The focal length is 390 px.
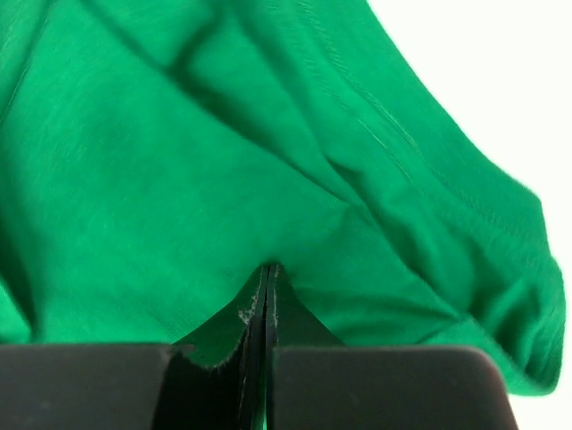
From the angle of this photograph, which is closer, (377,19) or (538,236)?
(377,19)

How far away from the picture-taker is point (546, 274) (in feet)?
0.475

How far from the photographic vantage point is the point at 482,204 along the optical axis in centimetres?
13.7

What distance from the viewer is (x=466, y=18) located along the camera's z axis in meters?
0.120

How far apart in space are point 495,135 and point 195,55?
0.106 meters

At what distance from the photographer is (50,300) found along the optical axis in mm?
160

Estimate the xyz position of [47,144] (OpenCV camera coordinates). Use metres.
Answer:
(-0.086, -0.025, 0.138)

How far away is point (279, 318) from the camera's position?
3.60 inches

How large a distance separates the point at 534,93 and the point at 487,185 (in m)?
0.033

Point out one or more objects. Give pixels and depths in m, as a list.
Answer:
- green t-shirt [214, 179]: 0.141 m

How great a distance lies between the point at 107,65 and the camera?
0.426ft

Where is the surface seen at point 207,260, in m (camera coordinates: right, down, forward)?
(-0.031, 0.018, 0.151)

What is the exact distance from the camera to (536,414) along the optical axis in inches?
7.16

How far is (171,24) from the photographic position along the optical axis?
12.5 cm

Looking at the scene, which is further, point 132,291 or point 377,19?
point 132,291

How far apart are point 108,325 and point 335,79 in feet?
0.441

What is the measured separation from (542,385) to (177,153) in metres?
0.177

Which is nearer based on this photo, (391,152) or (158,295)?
(391,152)
